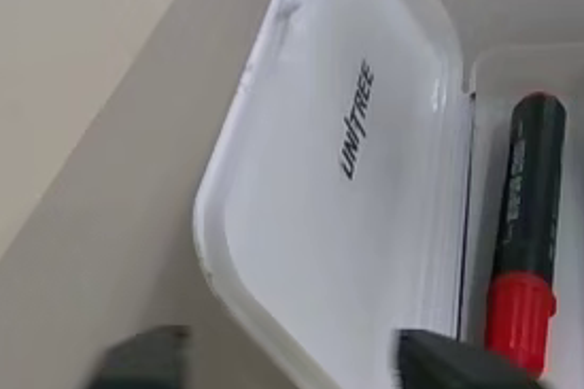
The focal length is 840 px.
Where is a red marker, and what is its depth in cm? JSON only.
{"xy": [523, 305], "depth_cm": 23.2}
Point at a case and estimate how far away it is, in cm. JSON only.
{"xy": [349, 198], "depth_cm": 22.2}
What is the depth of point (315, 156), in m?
0.213
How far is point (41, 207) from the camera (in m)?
0.333
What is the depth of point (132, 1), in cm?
43.2
